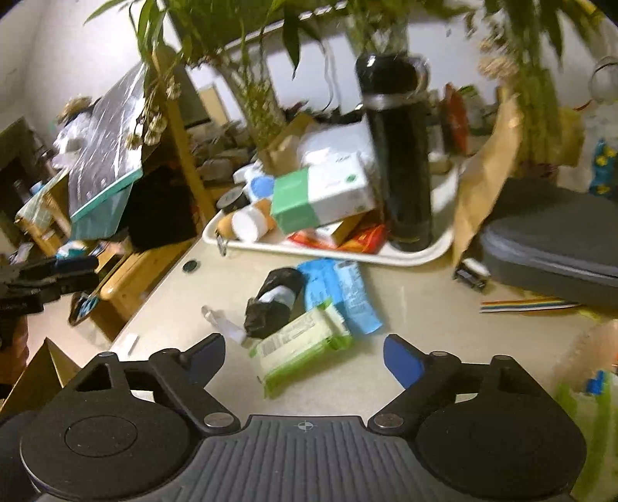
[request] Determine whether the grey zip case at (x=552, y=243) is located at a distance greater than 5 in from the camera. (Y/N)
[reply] Y
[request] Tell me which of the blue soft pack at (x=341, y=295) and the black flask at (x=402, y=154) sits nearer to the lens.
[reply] the black flask
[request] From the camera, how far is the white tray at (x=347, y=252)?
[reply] 15.3 in
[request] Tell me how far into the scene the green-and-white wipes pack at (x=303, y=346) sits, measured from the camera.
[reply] 11.0 in
